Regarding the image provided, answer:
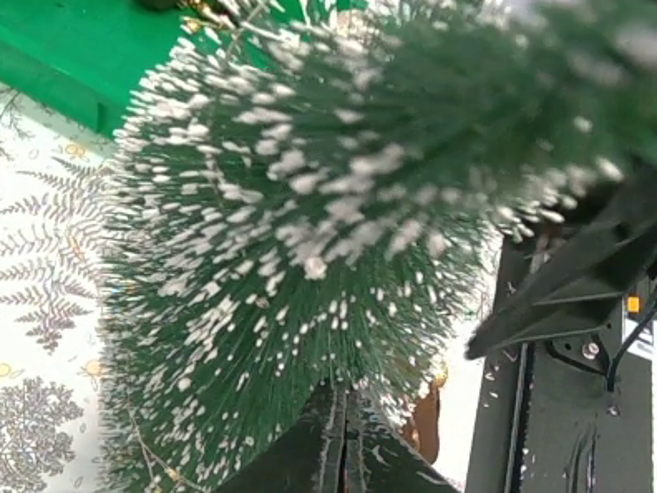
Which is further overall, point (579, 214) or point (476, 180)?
point (579, 214)

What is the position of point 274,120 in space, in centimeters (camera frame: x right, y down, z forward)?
(-1.2, -2.8, 14.8)

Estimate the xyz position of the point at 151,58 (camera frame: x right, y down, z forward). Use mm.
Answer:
(-150, -158, 574)

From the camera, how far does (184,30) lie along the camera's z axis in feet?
1.960

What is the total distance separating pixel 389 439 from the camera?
102 mm

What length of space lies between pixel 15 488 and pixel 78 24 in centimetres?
38.5

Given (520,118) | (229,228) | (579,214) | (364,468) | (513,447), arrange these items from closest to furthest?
(364,468) → (520,118) → (229,228) → (579,214) → (513,447)

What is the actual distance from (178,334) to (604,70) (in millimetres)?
121

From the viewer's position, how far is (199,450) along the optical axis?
18.1 cm

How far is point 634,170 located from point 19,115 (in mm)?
440

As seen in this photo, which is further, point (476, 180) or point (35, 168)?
point (35, 168)

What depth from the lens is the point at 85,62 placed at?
0.550 meters

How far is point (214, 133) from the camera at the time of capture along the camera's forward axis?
15.9 centimetres

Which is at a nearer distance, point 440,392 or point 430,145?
point 430,145

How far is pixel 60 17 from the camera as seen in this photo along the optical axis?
568 millimetres

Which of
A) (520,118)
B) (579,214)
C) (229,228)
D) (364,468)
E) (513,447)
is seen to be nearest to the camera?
(364,468)

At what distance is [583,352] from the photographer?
537mm

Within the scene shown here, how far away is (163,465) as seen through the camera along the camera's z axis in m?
0.188

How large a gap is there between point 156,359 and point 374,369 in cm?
6.2

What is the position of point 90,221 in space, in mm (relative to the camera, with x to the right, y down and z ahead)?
(-171, -17, 474)

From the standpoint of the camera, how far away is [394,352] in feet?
0.554

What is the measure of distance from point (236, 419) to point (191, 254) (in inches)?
1.82

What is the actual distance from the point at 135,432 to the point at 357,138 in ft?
0.382
